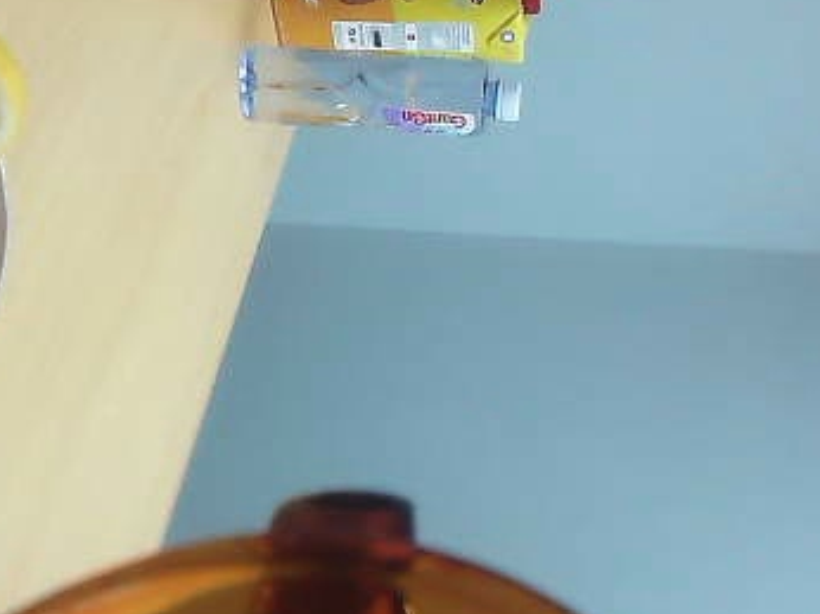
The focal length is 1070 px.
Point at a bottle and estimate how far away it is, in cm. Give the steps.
Pixel: (295, 86)
Endpoints: (377, 125), (382, 55)
Size in the image = sqrt((382 - 377)^2 + (125 - 55)^2) = 70 px
True size ≈ 6.2 cm
Distance = focal length * true size / size in the image = 1070 * 6.2 / 70 = 94.8 cm
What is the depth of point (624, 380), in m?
2.435
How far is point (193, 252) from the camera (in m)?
0.820
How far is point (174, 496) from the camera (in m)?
0.819
